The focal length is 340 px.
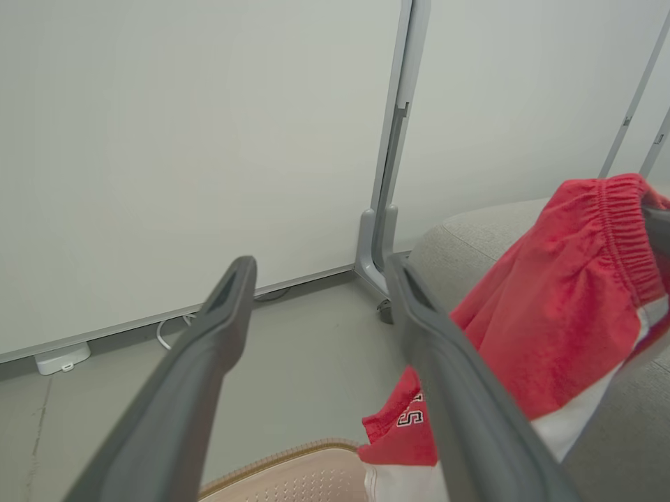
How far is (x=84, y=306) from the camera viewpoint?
63.0 cm

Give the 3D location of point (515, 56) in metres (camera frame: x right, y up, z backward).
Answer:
(0.467, 0.503, -0.854)

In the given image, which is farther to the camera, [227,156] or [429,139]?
[429,139]

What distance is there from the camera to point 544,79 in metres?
0.941

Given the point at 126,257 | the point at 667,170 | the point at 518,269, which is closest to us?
the point at 518,269

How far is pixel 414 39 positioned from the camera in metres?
0.710

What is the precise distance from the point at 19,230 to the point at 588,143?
1.625m

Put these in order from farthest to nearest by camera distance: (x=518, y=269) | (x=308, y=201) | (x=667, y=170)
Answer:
(x=667, y=170) → (x=308, y=201) → (x=518, y=269)

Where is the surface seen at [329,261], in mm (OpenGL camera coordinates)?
(-13, -29, -902)

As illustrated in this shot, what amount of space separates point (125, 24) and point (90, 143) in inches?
7.30

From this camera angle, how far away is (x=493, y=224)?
0.582 meters

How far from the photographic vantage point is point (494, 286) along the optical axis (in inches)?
8.22

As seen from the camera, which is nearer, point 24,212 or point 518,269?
point 518,269

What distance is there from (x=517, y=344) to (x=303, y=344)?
0.661m

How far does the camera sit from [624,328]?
0.481ft

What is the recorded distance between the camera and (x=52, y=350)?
0.648m

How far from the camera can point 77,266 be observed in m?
0.590

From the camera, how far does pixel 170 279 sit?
695mm

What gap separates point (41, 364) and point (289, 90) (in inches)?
28.30

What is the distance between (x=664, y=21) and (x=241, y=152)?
1.472 m

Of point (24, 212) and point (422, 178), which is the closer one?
point (24, 212)

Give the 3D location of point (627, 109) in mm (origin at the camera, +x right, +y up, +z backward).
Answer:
(1082, 526, -1213)

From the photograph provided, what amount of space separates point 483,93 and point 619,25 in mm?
559
